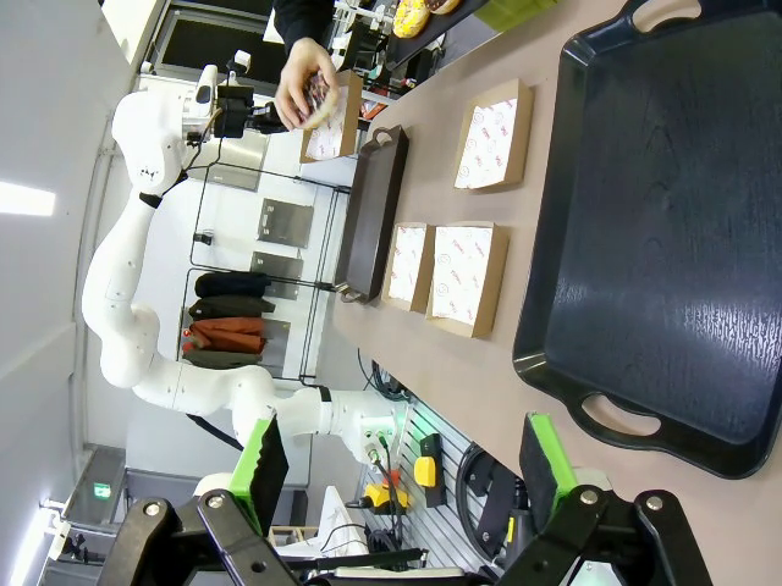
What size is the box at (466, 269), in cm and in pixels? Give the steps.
Actual size ≈ 15.0 cm
Edge pixels: (455, 333), (475, 223)
Size in the image = √((475 - 455)² + (333 - 223)²) = 112 px
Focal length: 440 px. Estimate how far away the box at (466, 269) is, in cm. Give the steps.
Depth = focal length × actual size / size in the image = 440 × 15.0 / 112 = 58.9 cm
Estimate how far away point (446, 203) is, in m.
0.698
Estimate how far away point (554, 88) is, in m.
0.475
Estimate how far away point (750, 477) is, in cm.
21.6
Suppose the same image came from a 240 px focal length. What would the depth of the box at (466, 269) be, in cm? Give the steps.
Depth = focal length × actual size / size in the image = 240 × 15.0 / 112 = 32.1 cm
